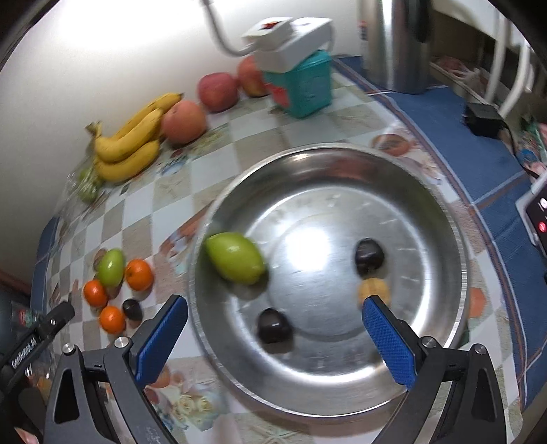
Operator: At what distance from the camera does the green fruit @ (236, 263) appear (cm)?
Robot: About 16.4 centimeters
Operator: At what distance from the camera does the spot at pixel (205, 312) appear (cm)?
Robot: About 16.0 centimeters
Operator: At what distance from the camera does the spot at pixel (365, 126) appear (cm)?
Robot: About 23.9 centimeters
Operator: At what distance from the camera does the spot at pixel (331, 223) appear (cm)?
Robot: About 19.4 centimeters
